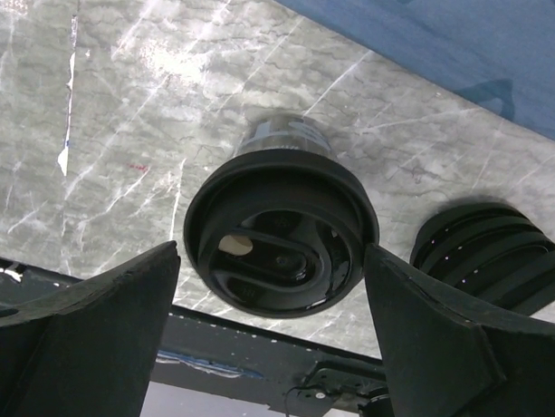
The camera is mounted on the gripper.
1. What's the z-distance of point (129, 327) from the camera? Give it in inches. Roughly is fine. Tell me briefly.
Estimated at 4 inches.
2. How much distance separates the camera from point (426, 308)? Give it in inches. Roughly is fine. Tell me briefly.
Maybe 3 inches.
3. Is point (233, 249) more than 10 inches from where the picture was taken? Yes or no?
No
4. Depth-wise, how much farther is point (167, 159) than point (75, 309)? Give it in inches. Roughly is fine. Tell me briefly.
About 6 inches.
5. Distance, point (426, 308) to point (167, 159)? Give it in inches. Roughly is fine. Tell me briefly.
That's roughly 8 inches.
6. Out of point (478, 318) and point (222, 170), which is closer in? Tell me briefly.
Point (478, 318) sits closer.
